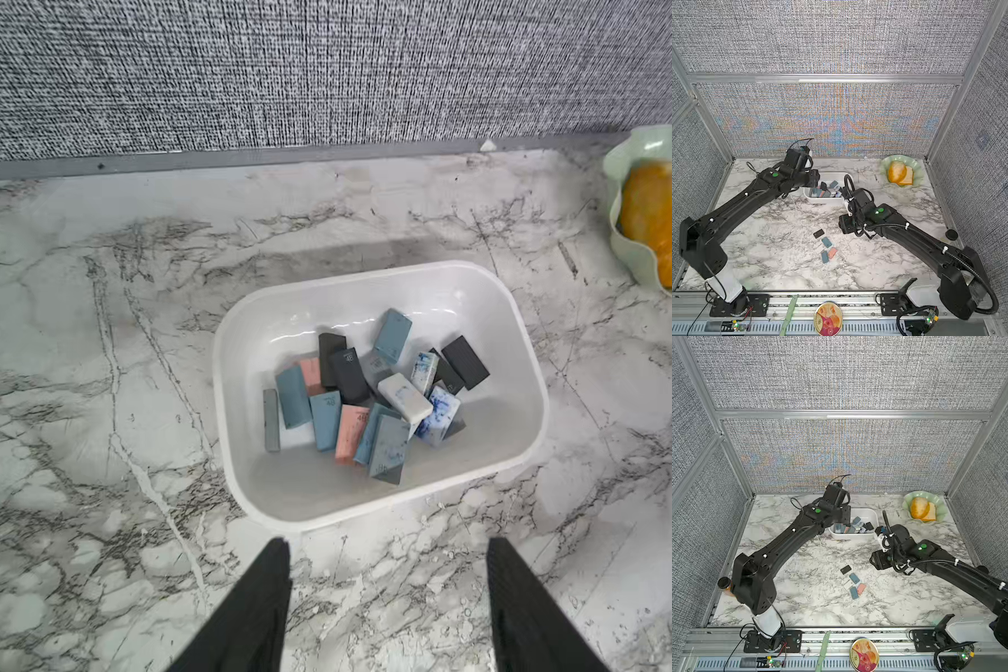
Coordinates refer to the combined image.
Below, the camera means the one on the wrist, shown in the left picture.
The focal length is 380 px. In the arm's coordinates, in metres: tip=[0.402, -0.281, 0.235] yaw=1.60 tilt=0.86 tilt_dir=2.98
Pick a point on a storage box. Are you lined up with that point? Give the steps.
Storage box: pixel (233, 465)
Spot straight below the gripper: (330, 520)
Offset right in the image ≈ -0.062 m
Offset up in the image ≈ 0.030 m
Image right, in the arm's axes = (cos(yaw), sin(yaw)) = (cos(1.60), sin(1.60)) = (-0.029, 1.000)
Image up, in the arm's axes = (-sin(yaw), cos(yaw)) = (-1.000, -0.029)
Move = offset right · image right + offset up · image up = -0.062 · (-0.029, 1.000) + 0.030 · (-1.000, -0.029) = (-0.028, -0.063) m
Target = tip + move = (0.402, -0.281) + (-0.028, -0.063) = (0.374, -0.344) m
Distance to move = √((-0.028)² + (-0.063)²) = 0.069 m
Lined up (within 0.02 m)? 0.069 ≥ 0.02, so no
